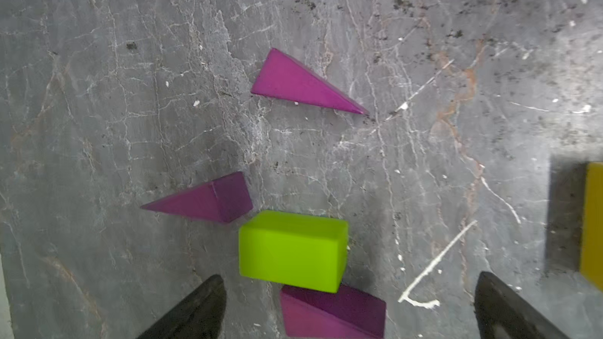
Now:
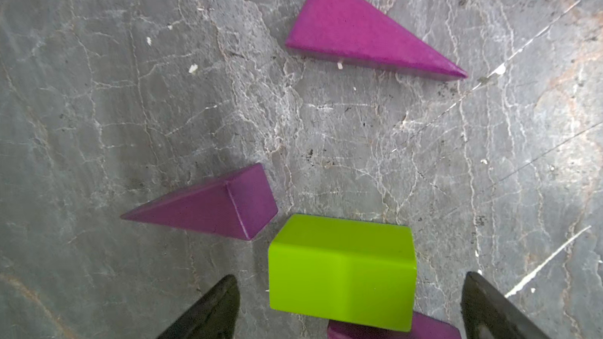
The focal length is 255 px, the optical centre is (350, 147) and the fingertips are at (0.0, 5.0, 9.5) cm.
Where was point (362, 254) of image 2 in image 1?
[302, 234]
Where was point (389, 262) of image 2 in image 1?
[320, 240]
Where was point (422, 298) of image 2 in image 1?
[359, 278]
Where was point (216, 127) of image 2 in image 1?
[211, 144]
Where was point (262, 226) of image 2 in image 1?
[238, 216]
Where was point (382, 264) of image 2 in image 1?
[315, 241]
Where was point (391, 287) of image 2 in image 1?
[322, 258]
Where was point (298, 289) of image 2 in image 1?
[258, 261]
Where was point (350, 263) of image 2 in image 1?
[293, 240]
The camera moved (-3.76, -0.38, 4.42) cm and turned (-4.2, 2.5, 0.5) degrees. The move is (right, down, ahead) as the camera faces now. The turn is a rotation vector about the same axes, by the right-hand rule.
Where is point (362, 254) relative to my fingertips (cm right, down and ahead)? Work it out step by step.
Same point in image 1: (302, 234)
Lens distortion: small
With the camera's turn undone = (302, 234) rotated by (4.2, -2.5, -0.5) degrees = (292, 215)
Shift in x = 292 - 362 = -70 px
Pixels from centre = 292 - 350 = -58 px
Depth = (focal length · move right - pixels from centre · move ahead) / shift = (255 · (-3.76) - (-58) · 4.42) / (-70) = (-958.8 - (-256.36)) / (-70) = -702.44 / (-70) = 10.0 cm
Right of the camera ≈ 0.5 cm
Down from the camera ≈ 4.0 cm
Offset = (right, down, depth) - fingertips = (0.5, 4.0, 10.0) - (0.0, 5.0, 9.5) = (0.5, -1.0, 0.5) cm
Between the fingers? maybe
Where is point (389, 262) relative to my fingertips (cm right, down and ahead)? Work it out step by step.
Same point in image 1: (320, 240)
Lens distortion: small
With the camera's turn undone = (320, 240) rotated by (4.2, -2.5, -0.5) degrees = (310, 220)
Shift in x = 310 - 389 = -79 px
Pixels from centre = 310 - 350 = -40 px
Depth = (focal length · move right - pixels from centre · move ahead) / shift = (255 · (-3.76) - (-40) · 4.42) / (-79) = (-958.8 - (-176.8)) / (-79) = -782 / (-79) = 9.9 cm
Right of the camera ≈ 1.5 cm
Down from the camera ≈ 4.2 cm
Offset = (right, down, depth) - fingertips = (1.5, 4.2, 9.9) - (0.0, 5.0, 9.5) = (1.5, -0.8, 0.4) cm
Between the fingers? maybe
